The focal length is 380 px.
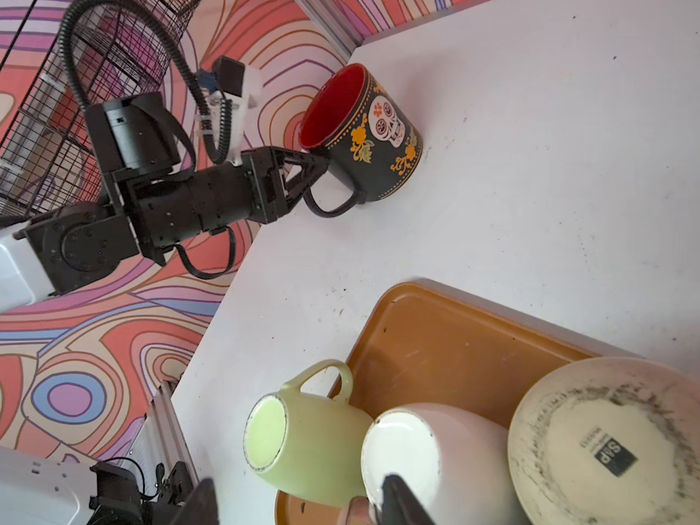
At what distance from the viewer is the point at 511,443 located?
0.692ft

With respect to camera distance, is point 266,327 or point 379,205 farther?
point 266,327

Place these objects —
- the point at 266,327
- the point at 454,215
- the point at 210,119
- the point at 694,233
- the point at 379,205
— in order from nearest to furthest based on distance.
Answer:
the point at 694,233 → the point at 210,119 → the point at 454,215 → the point at 379,205 → the point at 266,327

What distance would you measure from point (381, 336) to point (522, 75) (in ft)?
0.958

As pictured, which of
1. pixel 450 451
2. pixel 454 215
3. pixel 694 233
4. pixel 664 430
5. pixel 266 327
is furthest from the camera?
pixel 266 327

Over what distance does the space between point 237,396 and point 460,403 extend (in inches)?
13.15

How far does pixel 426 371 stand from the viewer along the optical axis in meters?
0.345

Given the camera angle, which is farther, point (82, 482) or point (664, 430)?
point (82, 482)

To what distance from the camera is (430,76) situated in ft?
1.782

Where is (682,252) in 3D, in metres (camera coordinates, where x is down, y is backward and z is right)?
(-0.004, -0.273, 0.207)

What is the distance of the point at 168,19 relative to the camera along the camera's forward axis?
53.5 cm

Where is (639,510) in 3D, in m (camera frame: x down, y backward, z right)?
(0.092, -0.163, 0.112)

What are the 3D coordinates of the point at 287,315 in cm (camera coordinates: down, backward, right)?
(7.1, -52.5, -9.2)

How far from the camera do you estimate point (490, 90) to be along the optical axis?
453 mm

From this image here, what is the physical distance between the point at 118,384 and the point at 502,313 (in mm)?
665

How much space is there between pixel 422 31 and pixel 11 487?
2.443 feet

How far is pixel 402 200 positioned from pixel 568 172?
171 mm

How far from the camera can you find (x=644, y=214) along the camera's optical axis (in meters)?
0.298

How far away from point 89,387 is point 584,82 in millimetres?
804

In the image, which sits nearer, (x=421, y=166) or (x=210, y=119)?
(x=210, y=119)

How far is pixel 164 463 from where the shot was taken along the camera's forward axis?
55.0 cm

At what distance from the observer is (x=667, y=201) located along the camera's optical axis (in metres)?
0.293

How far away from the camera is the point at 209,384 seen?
0.586m
